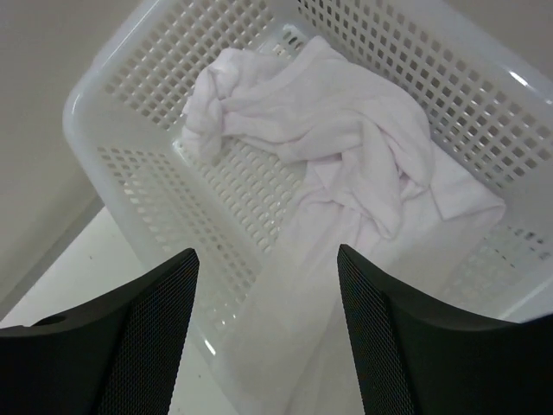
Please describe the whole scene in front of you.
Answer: I'm looking down into a white plastic basket with rows of small holes in its sides and base. A crumpled piece of pale fabric lies inside it, and the two dark fingers of my gripper show at the bottom of the view.
Can you tell how far the point at [126, 193] is from the camera?
Answer: 28.1cm.
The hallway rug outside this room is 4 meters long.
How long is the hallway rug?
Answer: The hallway rug is 4 meters long.
Length of the straight line joining the glossy plastic basket located at [199, 43] and the point at [126, 193]?
Answer: 15.2cm.
From where the camera sits, does the point at [9, 74] lie nearer than the glossy plastic basket located at [199, 43]? Return a boolean.
Answer: True
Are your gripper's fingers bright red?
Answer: No, they're black.
Quick one: depth of the point at [33, 213]?
Answer: 38.1cm.
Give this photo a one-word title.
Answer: Laundry
